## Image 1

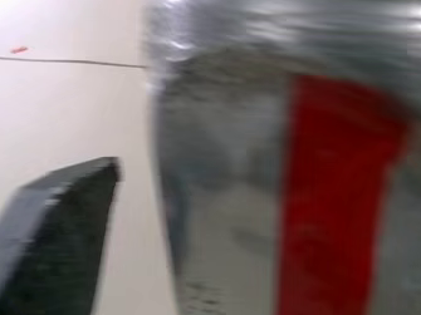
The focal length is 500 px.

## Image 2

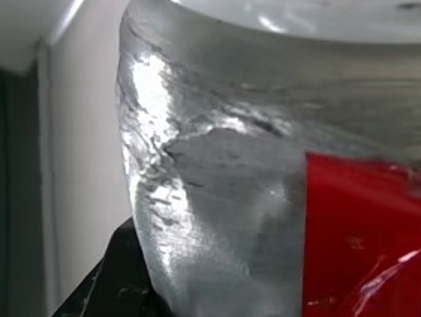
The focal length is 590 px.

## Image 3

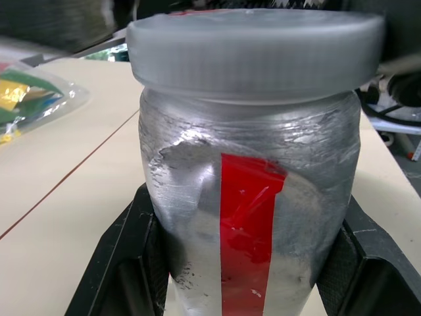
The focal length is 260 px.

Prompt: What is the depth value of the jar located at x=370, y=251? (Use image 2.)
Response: Its depth is about 5.3 centimeters.

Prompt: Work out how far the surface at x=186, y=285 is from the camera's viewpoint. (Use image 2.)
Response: Close to 6.3 centimeters.

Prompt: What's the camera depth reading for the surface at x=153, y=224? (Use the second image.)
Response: Approximately 6.3 centimeters.

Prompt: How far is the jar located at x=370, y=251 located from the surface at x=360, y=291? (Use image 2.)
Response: It's about 0.5 centimeters.

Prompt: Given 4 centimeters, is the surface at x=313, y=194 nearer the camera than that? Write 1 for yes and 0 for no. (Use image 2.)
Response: 0

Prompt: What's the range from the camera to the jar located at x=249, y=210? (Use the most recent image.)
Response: 5.5 centimeters from the camera.

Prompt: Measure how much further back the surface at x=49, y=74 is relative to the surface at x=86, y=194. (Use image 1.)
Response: I'd say 16.2 centimeters.

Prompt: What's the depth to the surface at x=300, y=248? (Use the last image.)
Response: Estimated at 6.0 centimeters.

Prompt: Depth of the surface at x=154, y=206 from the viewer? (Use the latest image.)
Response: Estimated at 6.5 centimeters.

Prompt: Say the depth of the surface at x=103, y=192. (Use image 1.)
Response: 8.6 centimeters.

